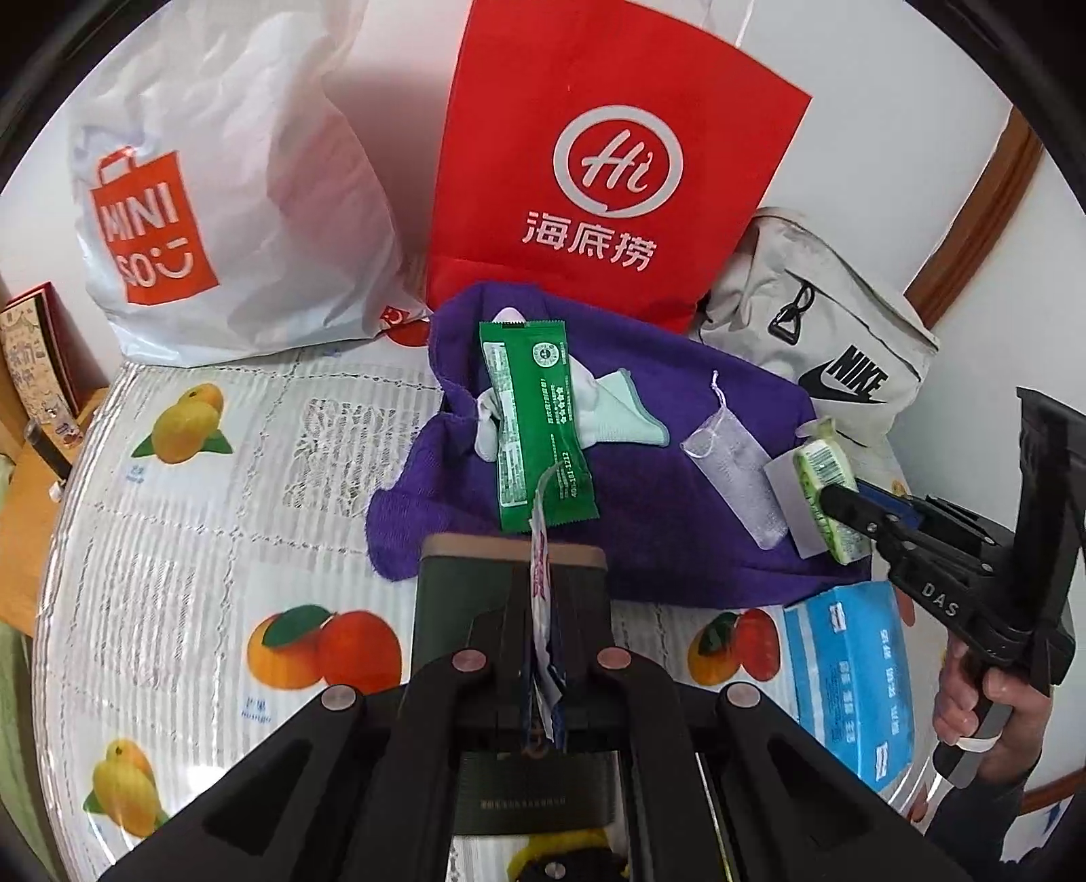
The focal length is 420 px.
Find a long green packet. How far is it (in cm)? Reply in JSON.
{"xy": [537, 428], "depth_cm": 23.8}
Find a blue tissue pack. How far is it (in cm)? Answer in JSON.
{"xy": [849, 672], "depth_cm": 18.2}
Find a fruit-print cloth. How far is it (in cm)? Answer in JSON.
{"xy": [204, 475], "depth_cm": 19.7}
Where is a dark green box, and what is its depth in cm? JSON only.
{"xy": [455, 597], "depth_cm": 15.0}
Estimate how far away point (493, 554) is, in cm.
16.2
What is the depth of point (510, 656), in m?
0.076
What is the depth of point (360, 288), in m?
0.244
